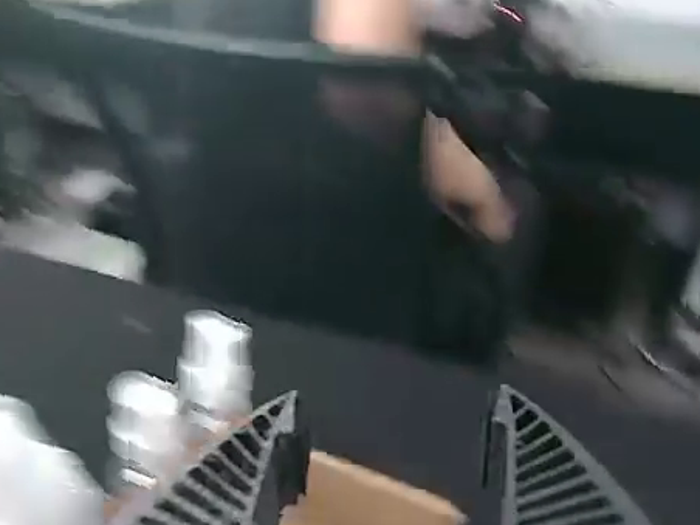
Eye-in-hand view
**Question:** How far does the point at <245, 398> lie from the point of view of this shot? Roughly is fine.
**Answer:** I'd say 51 cm.

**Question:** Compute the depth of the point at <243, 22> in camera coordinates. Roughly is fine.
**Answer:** I'd estimate 85 cm.

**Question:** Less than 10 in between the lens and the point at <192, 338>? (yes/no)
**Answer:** No

